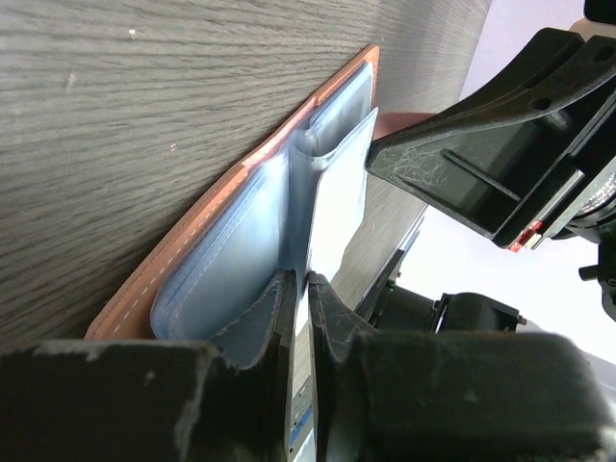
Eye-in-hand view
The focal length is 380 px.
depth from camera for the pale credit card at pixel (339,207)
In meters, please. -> 0.165 m
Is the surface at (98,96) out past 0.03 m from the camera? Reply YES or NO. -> YES
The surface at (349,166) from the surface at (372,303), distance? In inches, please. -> 11.1 in
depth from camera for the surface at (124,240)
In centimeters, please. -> 7.7 cm
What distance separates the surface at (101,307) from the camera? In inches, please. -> 3.1 in
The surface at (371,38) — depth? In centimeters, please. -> 16.1 cm
